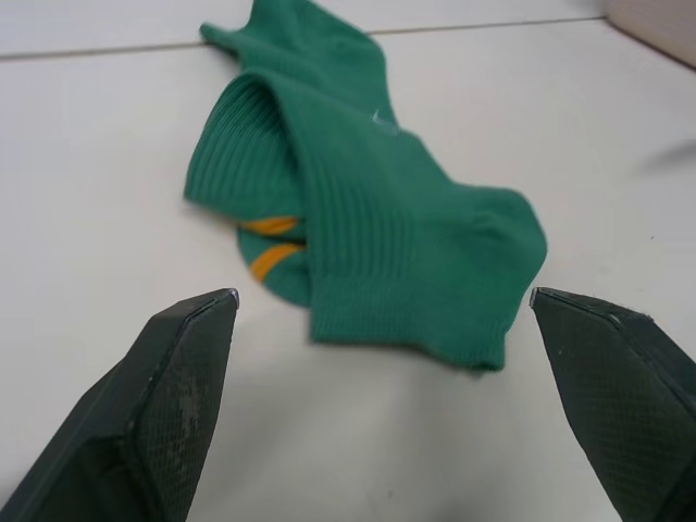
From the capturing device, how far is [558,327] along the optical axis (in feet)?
0.30

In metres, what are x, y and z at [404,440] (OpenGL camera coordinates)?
(0.016, -0.052, -0.123)

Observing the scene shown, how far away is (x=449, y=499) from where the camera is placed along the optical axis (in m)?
0.11

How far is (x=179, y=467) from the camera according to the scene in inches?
2.63

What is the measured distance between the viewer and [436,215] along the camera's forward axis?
157mm

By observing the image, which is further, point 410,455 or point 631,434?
point 410,455

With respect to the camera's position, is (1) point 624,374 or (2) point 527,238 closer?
(1) point 624,374

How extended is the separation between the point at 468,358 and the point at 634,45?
39.6cm

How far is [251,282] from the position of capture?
0.15m

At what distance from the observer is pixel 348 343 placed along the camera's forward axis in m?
0.14

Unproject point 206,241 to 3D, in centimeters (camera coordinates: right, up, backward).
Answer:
(-5.2, 0.7, -15.7)

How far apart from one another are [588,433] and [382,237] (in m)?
0.08

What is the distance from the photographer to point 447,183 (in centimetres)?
17.9

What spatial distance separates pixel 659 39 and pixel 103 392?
0.48m

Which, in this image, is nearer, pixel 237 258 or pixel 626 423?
pixel 626 423

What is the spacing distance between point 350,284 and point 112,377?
84mm

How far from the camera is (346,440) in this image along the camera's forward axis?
12.1cm

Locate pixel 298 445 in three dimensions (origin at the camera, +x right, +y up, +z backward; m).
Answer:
(-0.014, -0.050, -0.116)

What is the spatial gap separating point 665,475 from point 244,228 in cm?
12.5

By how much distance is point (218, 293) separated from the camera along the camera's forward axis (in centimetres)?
9.5
